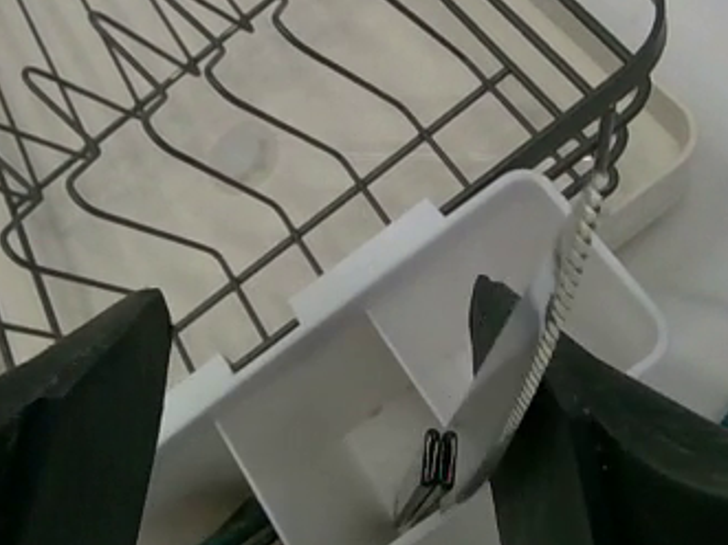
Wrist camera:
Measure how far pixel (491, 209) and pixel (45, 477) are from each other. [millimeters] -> approx 129 millimeters
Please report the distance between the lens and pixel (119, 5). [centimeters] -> Depth: 43.0 centimeters.
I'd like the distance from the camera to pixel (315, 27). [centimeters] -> Depth: 37.4 centimeters.
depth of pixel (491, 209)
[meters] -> Around 0.198 meters.
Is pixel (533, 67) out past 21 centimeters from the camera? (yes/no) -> Yes.
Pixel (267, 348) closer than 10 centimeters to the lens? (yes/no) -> No.
